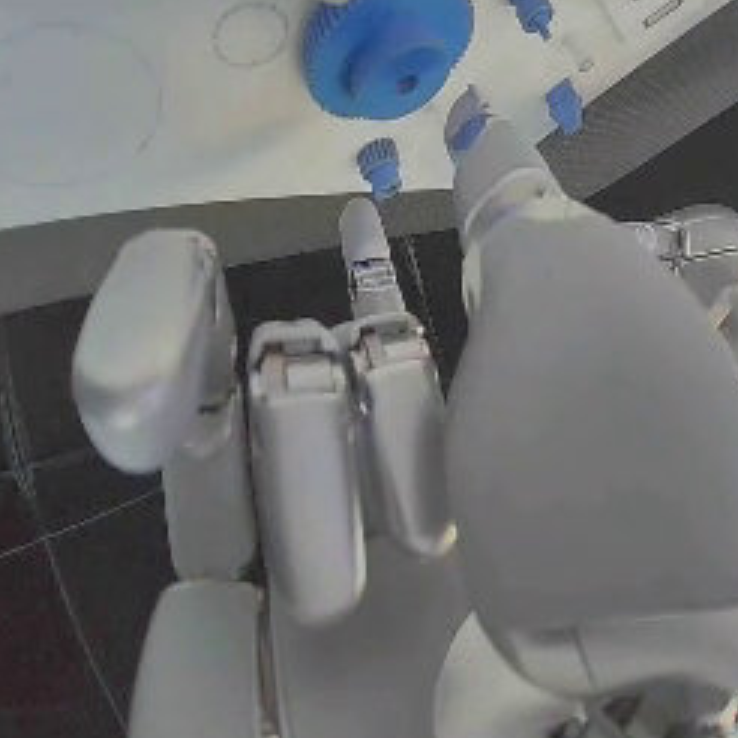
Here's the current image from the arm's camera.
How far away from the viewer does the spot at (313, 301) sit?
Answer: The spot at (313, 301) sits about 86.1 cm away.
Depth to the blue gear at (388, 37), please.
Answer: About 10.6 cm from the camera.
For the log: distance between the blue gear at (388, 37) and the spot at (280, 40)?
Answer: About 3.7 cm apart.
